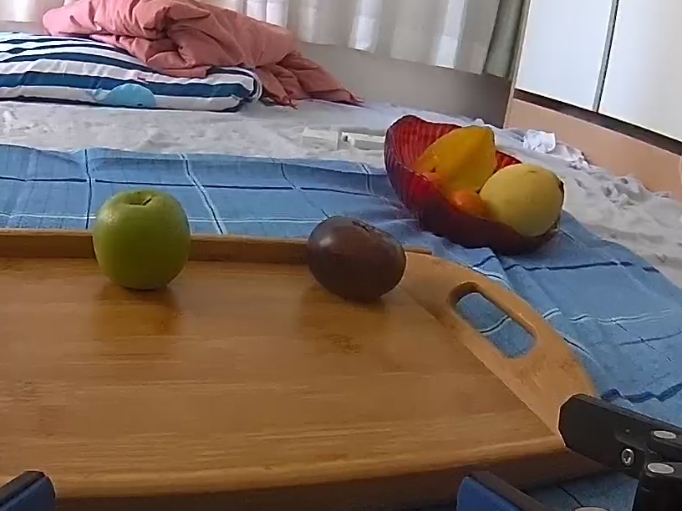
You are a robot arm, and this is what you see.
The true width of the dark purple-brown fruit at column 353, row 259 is 6.4 cm.
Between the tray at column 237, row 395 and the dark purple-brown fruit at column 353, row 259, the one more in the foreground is the tray.
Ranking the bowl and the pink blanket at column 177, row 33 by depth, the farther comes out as the pink blanket.
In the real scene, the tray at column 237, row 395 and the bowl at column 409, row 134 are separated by 50.3 cm, point to point.
